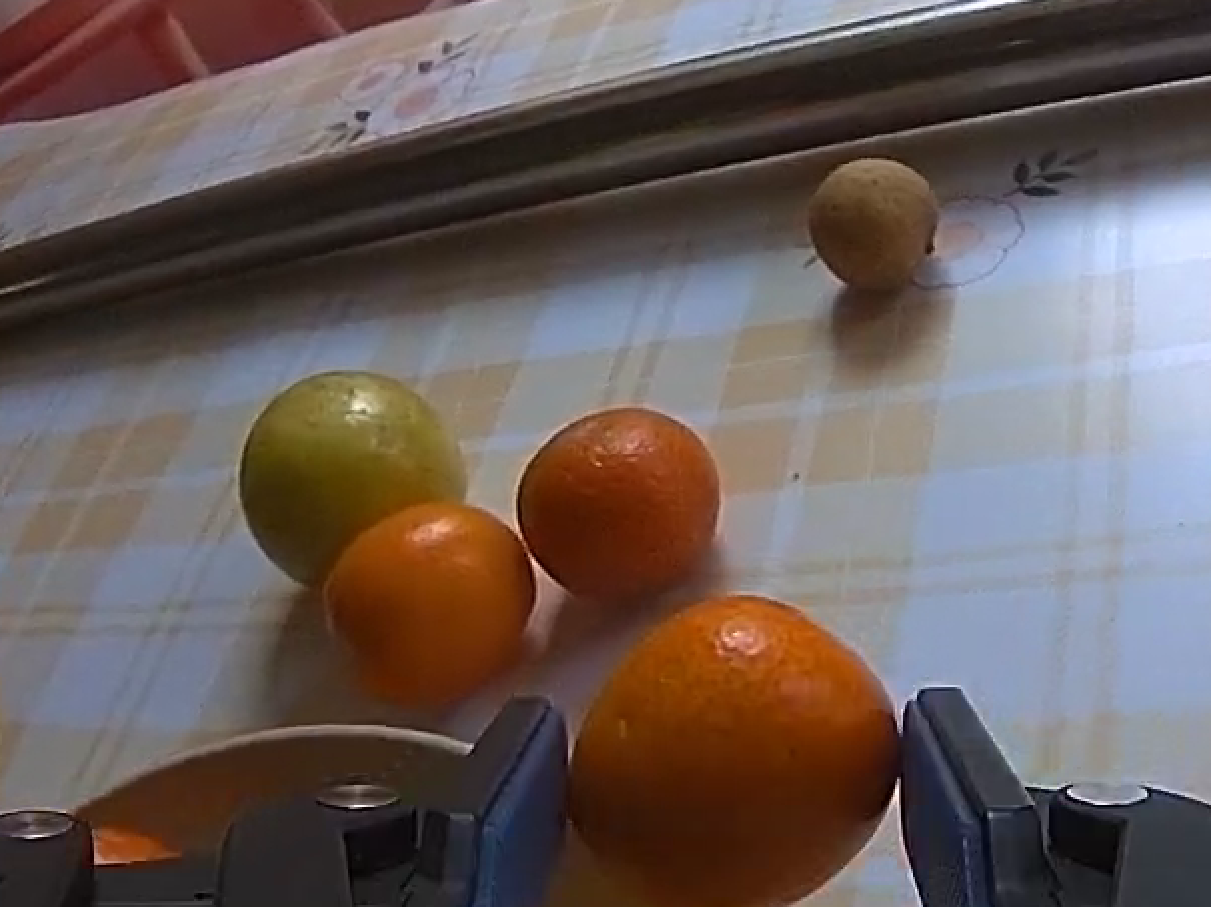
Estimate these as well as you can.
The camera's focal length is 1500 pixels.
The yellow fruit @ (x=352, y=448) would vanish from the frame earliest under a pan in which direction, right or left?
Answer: right
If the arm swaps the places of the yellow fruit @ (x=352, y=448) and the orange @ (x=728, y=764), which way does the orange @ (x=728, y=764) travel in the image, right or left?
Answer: left
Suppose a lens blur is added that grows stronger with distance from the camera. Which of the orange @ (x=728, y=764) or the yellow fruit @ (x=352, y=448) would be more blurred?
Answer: the yellow fruit
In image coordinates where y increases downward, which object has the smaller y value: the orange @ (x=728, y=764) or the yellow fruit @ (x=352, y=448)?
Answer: the yellow fruit
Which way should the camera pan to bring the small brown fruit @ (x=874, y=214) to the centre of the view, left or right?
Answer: right
